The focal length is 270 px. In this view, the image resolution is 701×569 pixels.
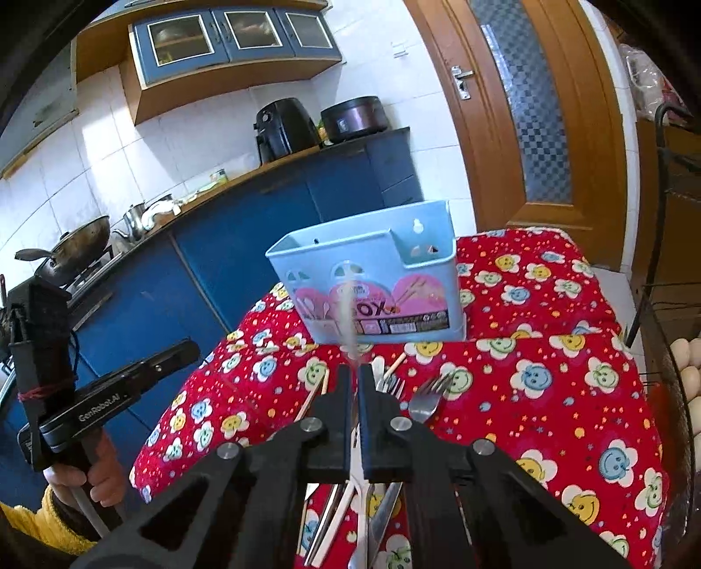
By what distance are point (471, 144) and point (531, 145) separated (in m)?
0.304

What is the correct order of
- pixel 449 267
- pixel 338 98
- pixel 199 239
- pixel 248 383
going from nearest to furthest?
pixel 449 267 → pixel 248 383 → pixel 199 239 → pixel 338 98

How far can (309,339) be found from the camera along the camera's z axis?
14.51 inches

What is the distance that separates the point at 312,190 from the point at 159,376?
82.8 centimetres

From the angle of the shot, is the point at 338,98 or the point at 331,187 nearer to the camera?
the point at 331,187

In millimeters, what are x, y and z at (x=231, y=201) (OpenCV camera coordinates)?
(-329, -282, 650)

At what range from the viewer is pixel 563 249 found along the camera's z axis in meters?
0.311

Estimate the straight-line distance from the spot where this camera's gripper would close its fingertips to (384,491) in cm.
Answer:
11.2

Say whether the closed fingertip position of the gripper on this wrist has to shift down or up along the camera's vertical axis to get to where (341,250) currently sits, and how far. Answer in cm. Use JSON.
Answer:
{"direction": "up", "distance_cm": 8.4}

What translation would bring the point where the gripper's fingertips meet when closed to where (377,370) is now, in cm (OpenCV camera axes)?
(2.4, 2.8, 12.6)

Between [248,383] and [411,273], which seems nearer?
[411,273]

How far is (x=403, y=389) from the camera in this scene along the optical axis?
23.9 cm

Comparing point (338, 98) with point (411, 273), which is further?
point (338, 98)

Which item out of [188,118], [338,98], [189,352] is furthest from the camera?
[338,98]

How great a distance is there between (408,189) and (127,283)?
4.263 feet

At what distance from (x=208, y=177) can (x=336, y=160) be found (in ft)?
1.974

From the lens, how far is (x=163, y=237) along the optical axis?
53.2 cm

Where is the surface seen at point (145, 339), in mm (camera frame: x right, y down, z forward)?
(-519, 90, 526)

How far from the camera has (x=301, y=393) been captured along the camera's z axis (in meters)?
0.278

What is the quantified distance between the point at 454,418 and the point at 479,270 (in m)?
0.241

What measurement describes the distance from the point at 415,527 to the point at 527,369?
8.23 inches

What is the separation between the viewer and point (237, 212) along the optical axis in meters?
0.669

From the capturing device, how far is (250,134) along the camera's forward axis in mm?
1092

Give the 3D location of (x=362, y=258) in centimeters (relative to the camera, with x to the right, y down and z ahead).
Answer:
(1.0, -4.0, 23.4)

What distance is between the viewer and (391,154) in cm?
115.1

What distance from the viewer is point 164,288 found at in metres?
0.555

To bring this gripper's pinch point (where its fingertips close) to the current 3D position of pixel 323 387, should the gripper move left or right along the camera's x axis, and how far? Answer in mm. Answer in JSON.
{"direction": "left", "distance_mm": 29}
